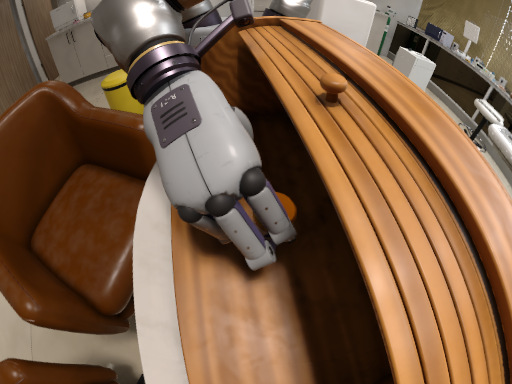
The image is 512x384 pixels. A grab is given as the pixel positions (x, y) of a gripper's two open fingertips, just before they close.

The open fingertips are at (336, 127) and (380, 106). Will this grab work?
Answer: No

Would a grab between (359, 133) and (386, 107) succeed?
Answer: No

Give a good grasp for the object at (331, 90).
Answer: [[301, 92], [364, 101]]

